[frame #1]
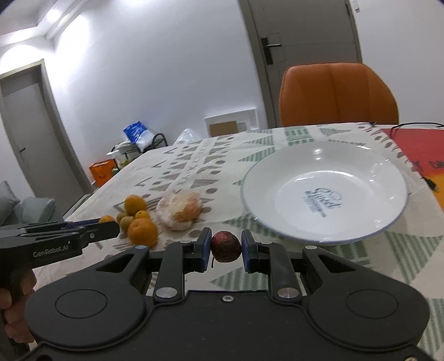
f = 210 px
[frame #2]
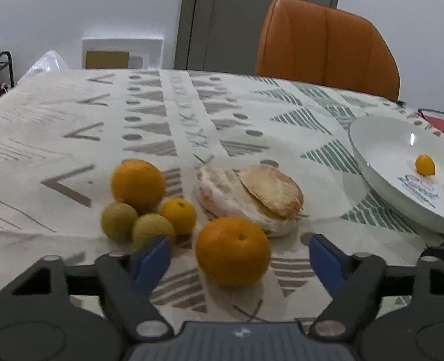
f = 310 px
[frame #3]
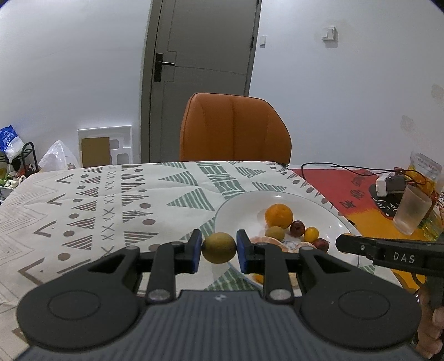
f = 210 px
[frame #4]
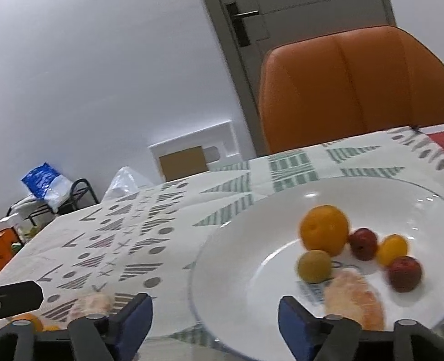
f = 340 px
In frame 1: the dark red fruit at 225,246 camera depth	12cm.
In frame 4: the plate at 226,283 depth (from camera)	26cm.
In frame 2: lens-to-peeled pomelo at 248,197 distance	22cm.
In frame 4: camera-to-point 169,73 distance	169cm.
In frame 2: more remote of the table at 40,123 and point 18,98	Point 18,98.
